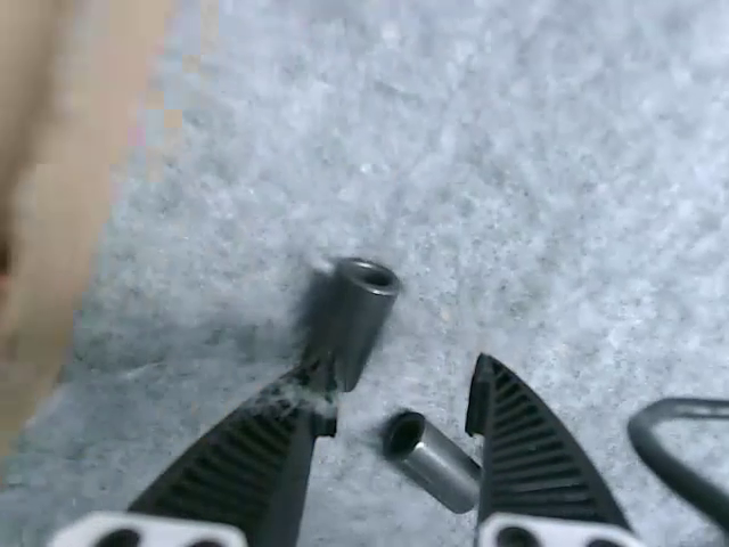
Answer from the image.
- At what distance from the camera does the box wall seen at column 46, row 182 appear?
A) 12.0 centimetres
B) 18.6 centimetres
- A) 12.0 centimetres
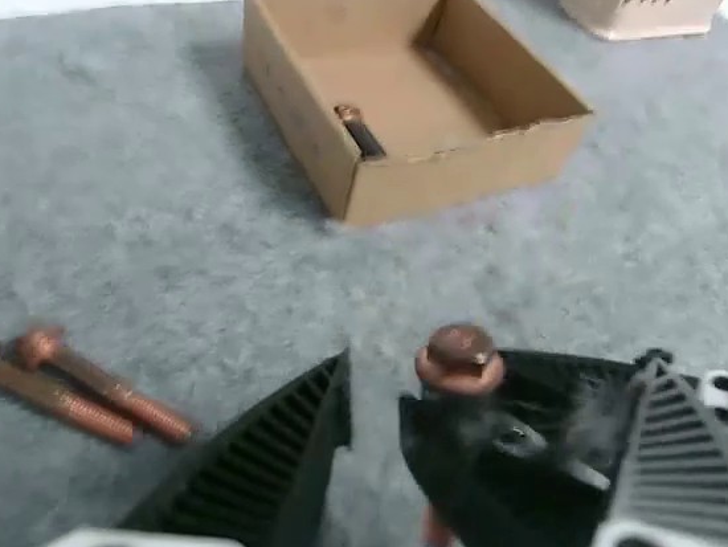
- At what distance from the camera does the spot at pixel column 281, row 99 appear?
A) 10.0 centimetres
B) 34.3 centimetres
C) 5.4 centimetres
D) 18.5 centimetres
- B) 34.3 centimetres
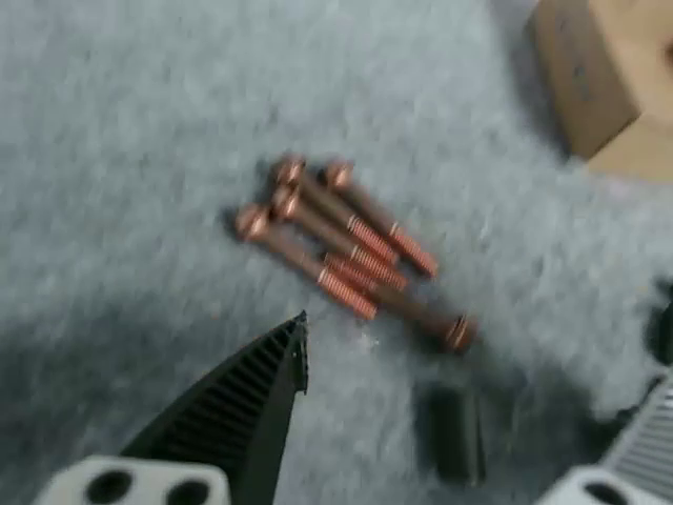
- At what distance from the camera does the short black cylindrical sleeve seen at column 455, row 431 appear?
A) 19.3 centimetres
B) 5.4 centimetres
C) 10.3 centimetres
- A) 19.3 centimetres
